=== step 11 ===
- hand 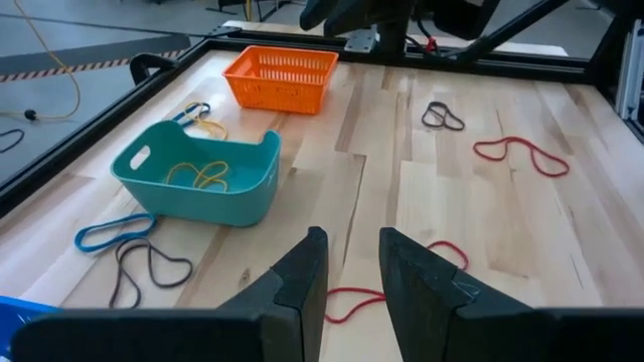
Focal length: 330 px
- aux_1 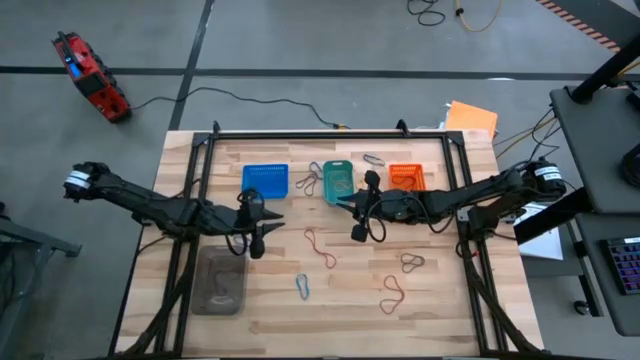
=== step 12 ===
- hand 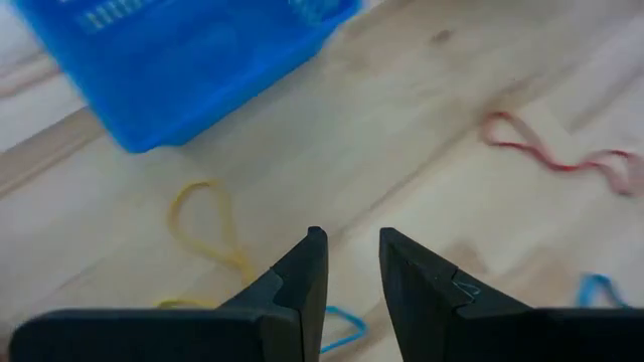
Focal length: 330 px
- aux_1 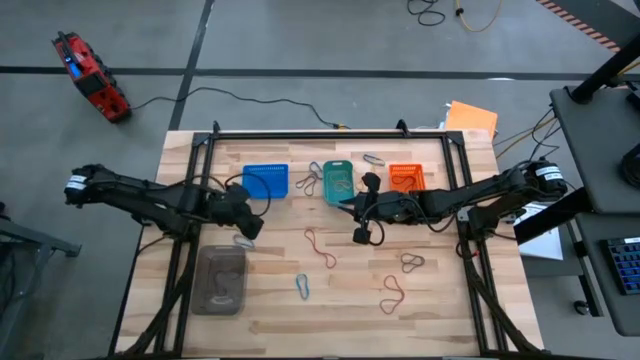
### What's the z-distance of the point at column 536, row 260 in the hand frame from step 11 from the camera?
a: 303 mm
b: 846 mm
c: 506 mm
a: 303 mm

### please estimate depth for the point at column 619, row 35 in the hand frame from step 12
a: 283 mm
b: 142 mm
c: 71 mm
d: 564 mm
a: 283 mm

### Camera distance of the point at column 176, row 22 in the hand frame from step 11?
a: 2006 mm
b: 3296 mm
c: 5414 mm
b: 3296 mm

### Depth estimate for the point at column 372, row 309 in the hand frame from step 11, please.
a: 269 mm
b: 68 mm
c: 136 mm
a: 269 mm

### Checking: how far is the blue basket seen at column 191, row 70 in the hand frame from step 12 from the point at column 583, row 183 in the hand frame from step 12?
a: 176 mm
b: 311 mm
b: 311 mm

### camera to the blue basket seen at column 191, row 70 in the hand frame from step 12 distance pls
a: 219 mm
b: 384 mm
a: 219 mm

